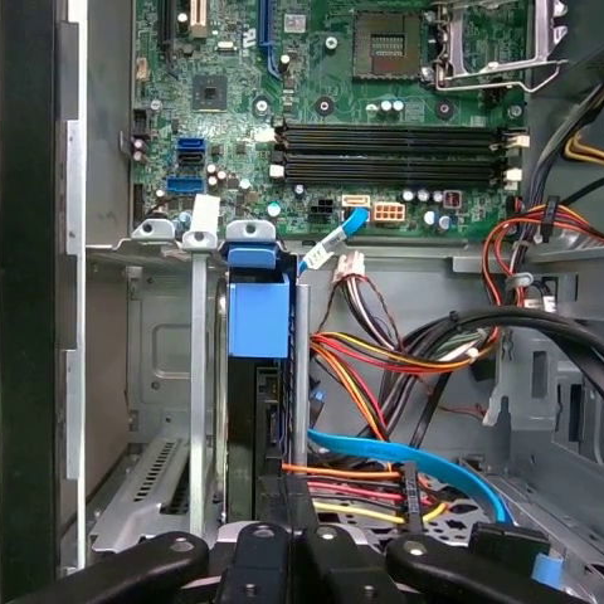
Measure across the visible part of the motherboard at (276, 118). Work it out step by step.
Real size ≈ 24.6 cm
Edge pixels: (132, 117), (523, 120)
Size in the image = √((523 − 132)² + (120 − 117)²) = 391 px
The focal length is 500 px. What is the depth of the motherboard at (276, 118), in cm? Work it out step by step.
Distance from the camera = focal length × real size ÷ size in the image = 500 × 24.6 ÷ 391 = 31.5 cm
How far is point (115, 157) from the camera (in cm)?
29.1
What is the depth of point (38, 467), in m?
0.164
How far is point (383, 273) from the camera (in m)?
0.327
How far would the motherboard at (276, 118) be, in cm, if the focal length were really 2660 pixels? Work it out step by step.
Distance from the camera = focal length × real size ÷ size in the image = 2660 × 24.6 ÷ 391 = 167.4 cm
